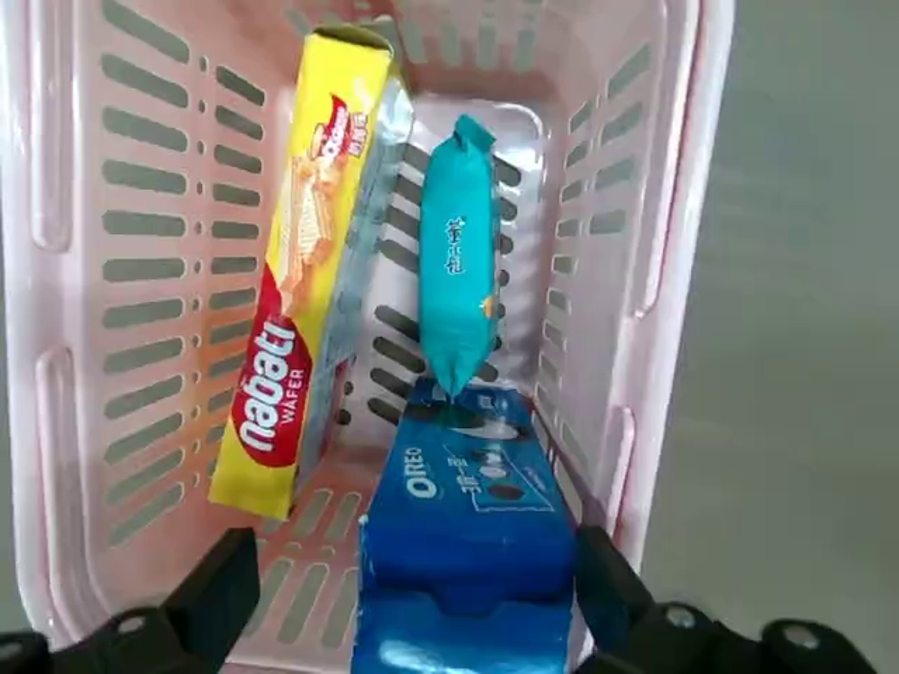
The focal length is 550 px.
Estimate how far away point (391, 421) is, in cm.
32.2
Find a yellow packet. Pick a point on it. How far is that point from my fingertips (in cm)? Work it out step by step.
Where the fingertips would meet: pixel (421, 530), depth ≈ 15.6 cm
Yellow packet: pixel (311, 329), depth ≈ 21.6 cm
Ahead = object depth - fingertip depth = 21.6 - 15.6 = 6.0 cm
Right of the fingertips ≈ -4.7 cm
Down from the fingertips ≈ -5.9 cm
Straight-line distance = √(ahead² + right² + down²) = √(6.0² + (-4.7)² + (-5.9)²) = 9.6 cm
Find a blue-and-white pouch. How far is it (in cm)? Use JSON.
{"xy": [471, 525], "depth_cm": 14.6}
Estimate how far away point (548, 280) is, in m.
0.29
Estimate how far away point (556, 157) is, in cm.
28.2
